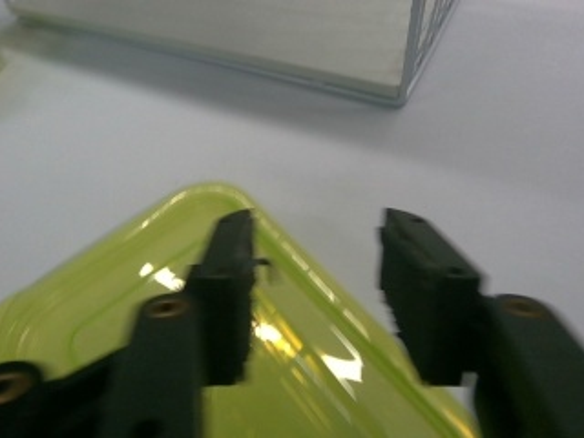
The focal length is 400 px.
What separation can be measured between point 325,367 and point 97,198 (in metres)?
0.169

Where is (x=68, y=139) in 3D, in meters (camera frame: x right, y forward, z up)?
(-0.158, 0.275, 0.056)

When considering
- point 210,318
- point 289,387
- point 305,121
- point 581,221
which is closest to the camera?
point 210,318

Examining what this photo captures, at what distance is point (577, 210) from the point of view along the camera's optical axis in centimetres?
20.2

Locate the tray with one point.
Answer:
(172, 281)

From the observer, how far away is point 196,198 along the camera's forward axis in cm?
23.2

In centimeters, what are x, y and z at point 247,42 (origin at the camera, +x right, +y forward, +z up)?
(-3.3, 29.1, 13.0)

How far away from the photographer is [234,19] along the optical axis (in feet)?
1.029

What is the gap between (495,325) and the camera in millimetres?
66

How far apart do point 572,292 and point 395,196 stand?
0.091 meters

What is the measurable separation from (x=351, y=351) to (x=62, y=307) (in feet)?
0.480

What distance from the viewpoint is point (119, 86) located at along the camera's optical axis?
30.4 cm

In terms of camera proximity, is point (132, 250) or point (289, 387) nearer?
point (289, 387)

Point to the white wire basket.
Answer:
(263, 35)

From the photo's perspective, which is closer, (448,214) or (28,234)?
(448,214)

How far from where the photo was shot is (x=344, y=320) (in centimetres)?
18.2

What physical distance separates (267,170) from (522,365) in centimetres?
19.5

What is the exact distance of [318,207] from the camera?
0.219 metres

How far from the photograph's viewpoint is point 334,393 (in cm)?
16.5
